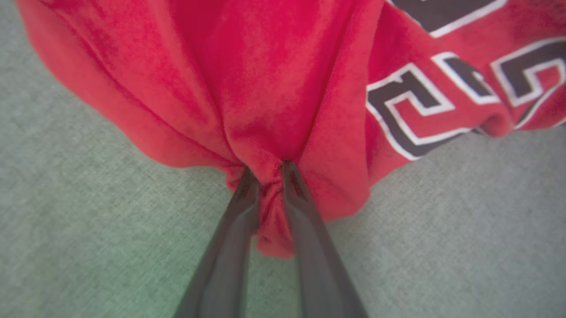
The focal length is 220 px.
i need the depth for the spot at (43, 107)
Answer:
9.1 cm.
